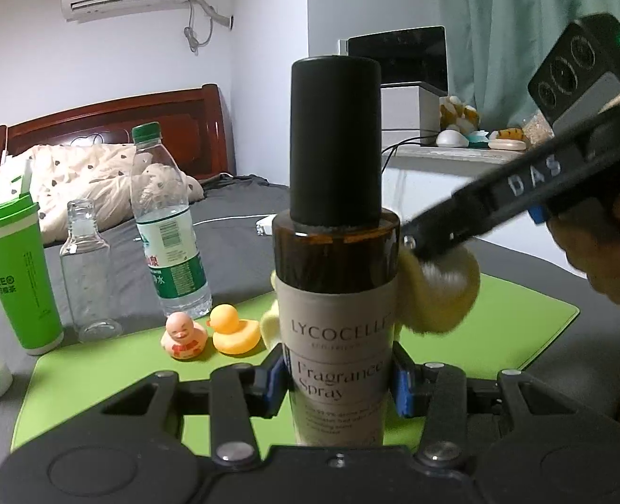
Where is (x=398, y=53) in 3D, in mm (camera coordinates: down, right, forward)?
(-575, 242, 873)

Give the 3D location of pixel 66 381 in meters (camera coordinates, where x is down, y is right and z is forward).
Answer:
(0.121, -0.241, 0.265)

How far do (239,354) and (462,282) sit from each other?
0.231 metres

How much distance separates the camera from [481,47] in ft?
3.452

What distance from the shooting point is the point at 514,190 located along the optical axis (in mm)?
101

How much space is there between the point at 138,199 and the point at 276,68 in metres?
1.183

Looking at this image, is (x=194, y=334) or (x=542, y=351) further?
(x=194, y=334)

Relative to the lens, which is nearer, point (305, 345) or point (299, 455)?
point (299, 455)

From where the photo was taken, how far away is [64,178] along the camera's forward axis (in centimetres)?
106.6

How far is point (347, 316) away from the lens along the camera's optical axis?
0.105 metres

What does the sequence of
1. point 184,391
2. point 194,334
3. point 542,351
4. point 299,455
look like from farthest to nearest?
point 194,334, point 542,351, point 184,391, point 299,455

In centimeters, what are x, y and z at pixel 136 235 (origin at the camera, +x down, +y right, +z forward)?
(-4.5, -44.9, 83.0)

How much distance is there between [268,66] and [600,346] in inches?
60.55

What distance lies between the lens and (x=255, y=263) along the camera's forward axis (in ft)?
1.813

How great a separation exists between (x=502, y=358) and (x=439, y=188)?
17.95 inches

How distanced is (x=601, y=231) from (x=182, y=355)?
0.329 meters

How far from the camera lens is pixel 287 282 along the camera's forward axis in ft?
0.356

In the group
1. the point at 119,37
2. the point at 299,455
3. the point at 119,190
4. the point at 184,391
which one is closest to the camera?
the point at 299,455

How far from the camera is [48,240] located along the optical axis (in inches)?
33.13

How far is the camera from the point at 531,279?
1.279 feet

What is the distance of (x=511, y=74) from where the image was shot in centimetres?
97.0

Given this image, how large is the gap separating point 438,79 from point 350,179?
0.917 meters

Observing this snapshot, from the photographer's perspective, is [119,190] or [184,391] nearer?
[184,391]
